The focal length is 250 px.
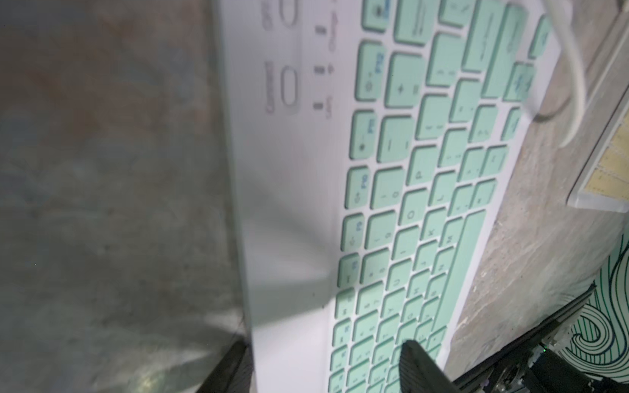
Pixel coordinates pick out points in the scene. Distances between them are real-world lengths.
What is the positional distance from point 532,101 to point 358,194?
0.11 meters

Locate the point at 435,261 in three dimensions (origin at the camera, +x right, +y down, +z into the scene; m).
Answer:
(0.066, 0.034, 0.135)

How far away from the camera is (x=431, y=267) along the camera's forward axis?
13.4cm

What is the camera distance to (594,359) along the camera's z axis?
1.682 ft

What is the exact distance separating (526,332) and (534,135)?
0.35 meters

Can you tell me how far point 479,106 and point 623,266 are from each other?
69.1 cm

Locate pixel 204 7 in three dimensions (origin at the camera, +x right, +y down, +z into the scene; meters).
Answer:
(-0.023, -0.038, 0.057)

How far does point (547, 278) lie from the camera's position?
0.29 meters

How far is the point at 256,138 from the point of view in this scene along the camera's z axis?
2.68 inches

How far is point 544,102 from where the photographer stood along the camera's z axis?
5.31 inches

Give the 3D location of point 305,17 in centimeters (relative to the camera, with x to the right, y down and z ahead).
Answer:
(-0.2, -4.0, 6.3)

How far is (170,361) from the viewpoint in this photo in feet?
0.27

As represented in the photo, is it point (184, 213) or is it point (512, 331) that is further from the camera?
point (512, 331)

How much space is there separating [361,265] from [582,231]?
1.154ft

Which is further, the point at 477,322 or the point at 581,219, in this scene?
the point at 581,219

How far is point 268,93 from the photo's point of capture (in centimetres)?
6.5

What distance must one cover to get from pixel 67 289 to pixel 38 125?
3.6 centimetres

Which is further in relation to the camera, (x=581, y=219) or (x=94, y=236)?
(x=581, y=219)

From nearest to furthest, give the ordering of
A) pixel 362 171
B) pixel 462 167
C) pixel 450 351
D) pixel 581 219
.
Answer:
pixel 362 171 → pixel 462 167 → pixel 450 351 → pixel 581 219

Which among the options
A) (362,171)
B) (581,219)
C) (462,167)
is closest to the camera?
(362,171)

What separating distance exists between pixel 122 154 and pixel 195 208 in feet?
0.06

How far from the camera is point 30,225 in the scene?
0.06 meters

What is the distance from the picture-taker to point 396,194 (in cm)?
9.9
